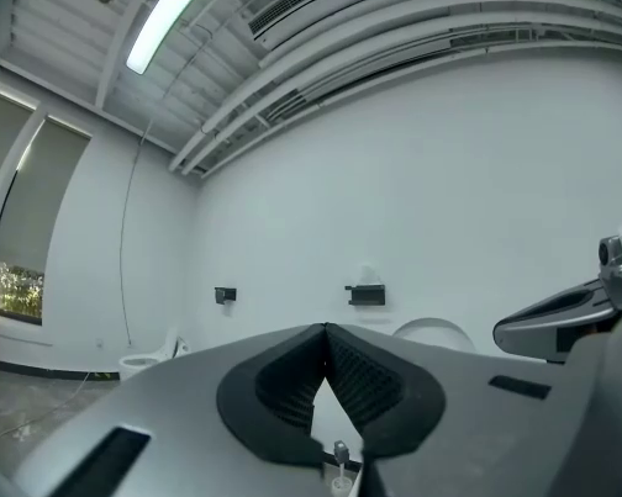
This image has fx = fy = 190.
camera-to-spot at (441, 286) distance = 70.0 cm
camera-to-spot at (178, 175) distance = 213.5 cm
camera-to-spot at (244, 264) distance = 146.5 cm
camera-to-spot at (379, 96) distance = 106.3 cm
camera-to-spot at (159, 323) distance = 171.9 cm
